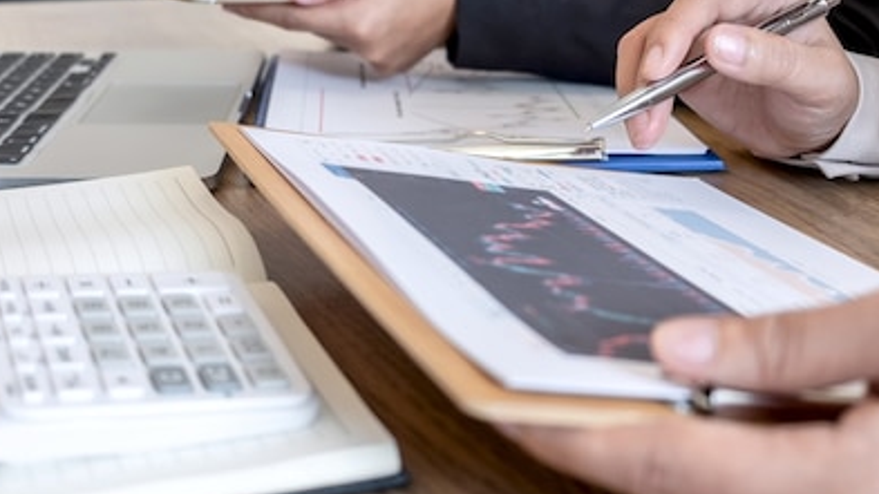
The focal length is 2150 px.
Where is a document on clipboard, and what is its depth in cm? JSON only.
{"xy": [535, 267], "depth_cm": 74.7}
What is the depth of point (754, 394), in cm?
66.3
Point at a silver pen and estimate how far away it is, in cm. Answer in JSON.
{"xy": [703, 65], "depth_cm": 94.8}
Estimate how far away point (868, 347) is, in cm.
64.1
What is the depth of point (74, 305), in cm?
74.5
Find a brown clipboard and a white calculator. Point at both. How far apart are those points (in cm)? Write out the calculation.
Brown clipboard: at (417, 325), depth ≈ 68.2 cm
White calculator: at (30, 372), depth ≈ 69.6 cm
Offset across the image ≈ 12.6 cm
Depth offset = 69.6 − 68.2 = 1.4 cm
Straight-line distance = √(offset across the image² + depth offset²) = √(12.6² + 1.4²) = 12.7 cm
